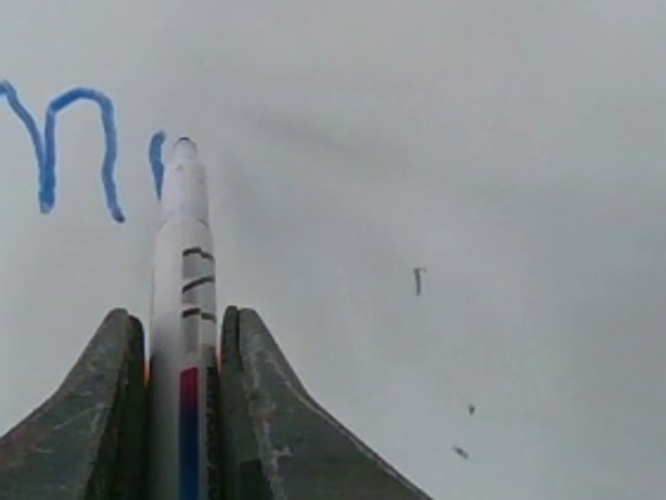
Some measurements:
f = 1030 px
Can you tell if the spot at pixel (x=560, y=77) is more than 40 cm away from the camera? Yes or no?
No

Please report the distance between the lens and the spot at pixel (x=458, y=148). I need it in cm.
20.7 cm

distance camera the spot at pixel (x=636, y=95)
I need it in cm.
19.3 cm

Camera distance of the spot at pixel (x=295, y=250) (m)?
0.228 m

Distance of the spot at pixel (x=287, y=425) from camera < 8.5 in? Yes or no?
Yes

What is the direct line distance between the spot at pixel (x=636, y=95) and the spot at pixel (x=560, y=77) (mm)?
14 mm

